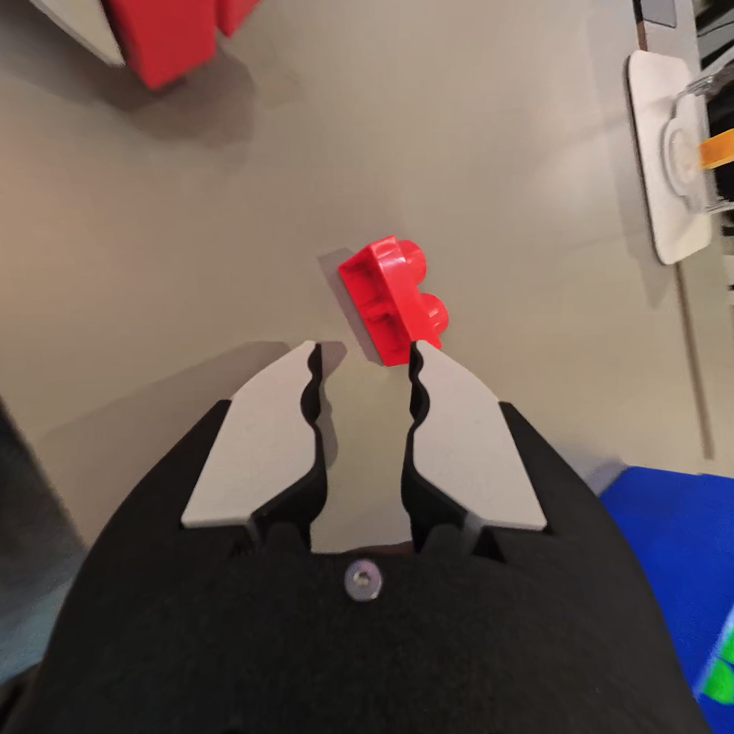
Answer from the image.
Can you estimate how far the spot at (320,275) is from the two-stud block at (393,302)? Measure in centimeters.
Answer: About 4.5 cm
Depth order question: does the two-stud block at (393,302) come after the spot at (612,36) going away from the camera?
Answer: No
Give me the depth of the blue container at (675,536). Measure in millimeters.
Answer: About 223 mm
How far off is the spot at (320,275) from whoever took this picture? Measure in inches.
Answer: About 6.6 in
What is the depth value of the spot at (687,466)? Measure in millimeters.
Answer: About 388 mm
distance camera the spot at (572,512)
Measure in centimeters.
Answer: About 6.3 cm
